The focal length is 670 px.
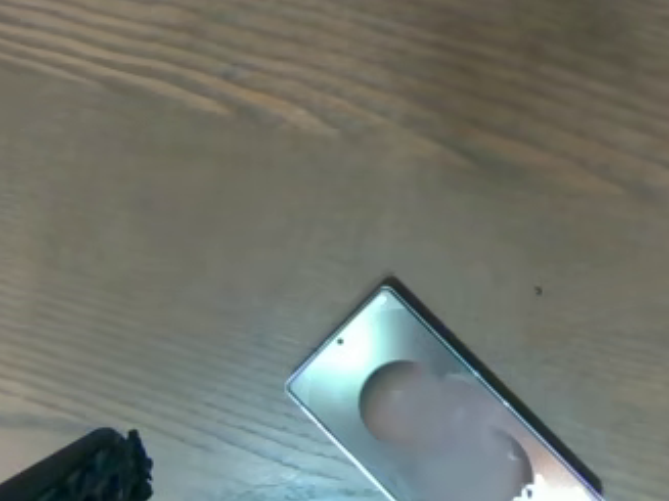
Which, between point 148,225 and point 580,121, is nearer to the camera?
point 580,121

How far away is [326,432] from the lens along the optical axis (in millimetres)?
354

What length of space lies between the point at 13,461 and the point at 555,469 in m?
0.288

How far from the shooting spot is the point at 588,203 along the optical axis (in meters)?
0.347

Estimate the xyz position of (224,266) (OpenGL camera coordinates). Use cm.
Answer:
(-5.8, -0.9, -37.2)

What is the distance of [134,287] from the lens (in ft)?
1.238

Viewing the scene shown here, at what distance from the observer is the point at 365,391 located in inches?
13.85

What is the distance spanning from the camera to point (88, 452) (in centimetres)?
9.3

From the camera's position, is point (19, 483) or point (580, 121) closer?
point (19, 483)

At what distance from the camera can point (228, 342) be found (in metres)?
0.368

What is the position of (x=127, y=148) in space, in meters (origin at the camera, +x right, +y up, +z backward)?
(-0.113, 0.057, -0.384)

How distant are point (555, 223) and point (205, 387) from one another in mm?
208

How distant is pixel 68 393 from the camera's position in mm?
378

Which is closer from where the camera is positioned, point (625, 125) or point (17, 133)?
point (625, 125)

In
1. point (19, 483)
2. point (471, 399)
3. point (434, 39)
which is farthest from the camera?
point (434, 39)

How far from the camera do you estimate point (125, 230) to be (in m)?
0.380

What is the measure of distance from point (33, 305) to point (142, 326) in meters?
0.061

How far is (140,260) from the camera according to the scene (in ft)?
1.240

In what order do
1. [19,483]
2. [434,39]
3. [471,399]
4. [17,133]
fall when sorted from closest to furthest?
[19,483]
[471,399]
[434,39]
[17,133]

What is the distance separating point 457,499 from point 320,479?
0.073 m

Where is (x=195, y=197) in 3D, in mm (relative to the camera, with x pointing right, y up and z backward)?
(-75, 29, -376)

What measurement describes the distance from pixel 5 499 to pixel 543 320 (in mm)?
307

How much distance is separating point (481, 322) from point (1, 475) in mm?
269
